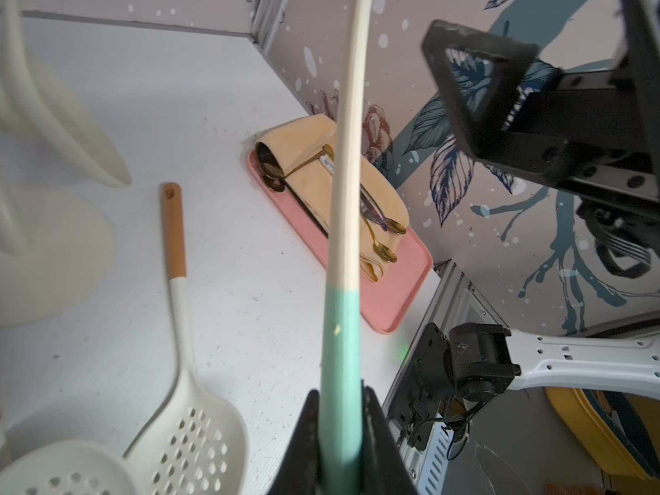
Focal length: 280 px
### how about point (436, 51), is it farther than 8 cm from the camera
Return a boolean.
True

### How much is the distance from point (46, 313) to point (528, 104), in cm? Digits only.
42.2

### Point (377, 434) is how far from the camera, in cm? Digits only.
7.2

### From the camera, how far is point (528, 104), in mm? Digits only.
177

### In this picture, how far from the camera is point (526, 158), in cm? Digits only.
15.8

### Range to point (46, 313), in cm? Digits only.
26.1

